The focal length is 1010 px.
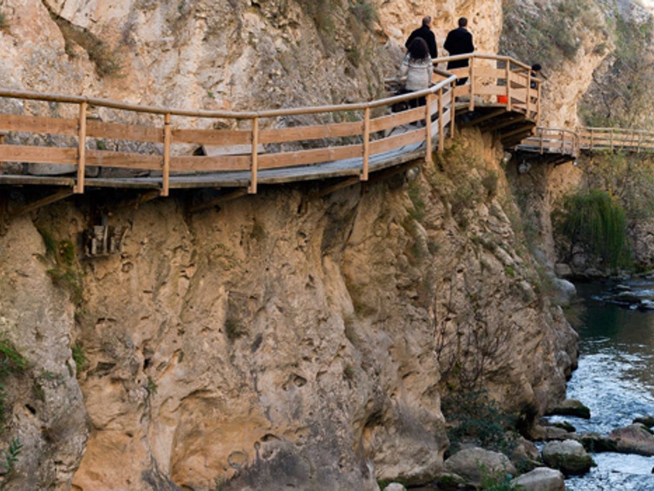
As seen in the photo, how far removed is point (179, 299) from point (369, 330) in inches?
176

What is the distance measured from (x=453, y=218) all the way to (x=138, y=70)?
9.24 m

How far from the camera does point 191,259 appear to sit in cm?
1470

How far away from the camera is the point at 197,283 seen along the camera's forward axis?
14784mm

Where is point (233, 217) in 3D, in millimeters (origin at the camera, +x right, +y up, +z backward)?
(-1396, 422, -15084)

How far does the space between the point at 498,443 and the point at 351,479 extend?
18.6ft

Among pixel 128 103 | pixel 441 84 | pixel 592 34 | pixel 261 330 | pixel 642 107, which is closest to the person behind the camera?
pixel 128 103

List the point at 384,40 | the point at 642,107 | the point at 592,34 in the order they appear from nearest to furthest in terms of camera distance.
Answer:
the point at 384,40
the point at 592,34
the point at 642,107

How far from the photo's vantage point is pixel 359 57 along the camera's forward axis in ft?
65.7

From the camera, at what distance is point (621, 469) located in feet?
69.6

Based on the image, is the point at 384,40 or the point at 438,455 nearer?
the point at 438,455

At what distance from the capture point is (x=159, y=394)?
14.1 m

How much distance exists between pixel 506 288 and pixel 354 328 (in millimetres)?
7210

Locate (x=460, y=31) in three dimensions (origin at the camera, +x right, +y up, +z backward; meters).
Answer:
(2.99, 4.79, -22.71)

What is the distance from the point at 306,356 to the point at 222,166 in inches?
146

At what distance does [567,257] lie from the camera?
52619 millimetres

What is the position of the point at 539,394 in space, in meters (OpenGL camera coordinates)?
(5.12, -3.57, -24.40)

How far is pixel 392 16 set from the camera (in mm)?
25481

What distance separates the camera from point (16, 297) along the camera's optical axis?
40.0 ft

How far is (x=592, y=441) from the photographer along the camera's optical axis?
75.1 ft

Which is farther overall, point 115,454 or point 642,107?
point 642,107

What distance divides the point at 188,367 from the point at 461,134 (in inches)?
439

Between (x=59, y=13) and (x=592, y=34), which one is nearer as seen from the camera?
(x=59, y=13)
